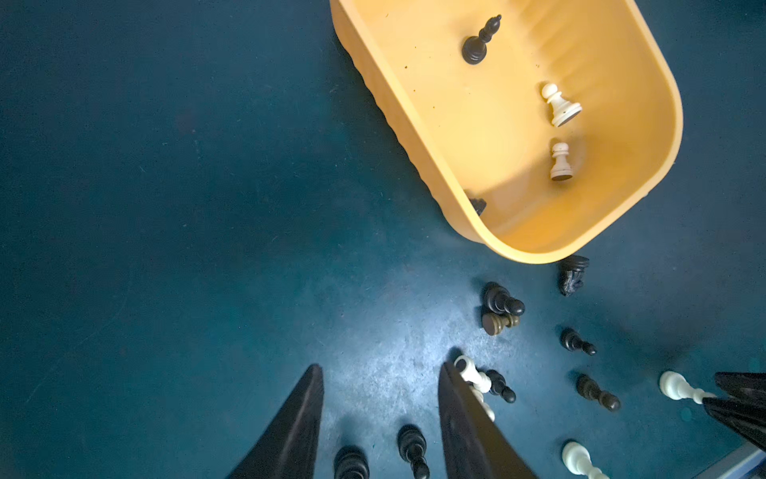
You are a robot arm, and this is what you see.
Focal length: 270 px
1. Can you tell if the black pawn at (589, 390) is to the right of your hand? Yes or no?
Yes
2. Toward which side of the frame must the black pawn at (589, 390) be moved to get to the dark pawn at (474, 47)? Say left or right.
Left
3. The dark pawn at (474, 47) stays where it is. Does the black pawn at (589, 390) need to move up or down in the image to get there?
Up
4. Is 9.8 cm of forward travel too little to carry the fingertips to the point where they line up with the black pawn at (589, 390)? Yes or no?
No
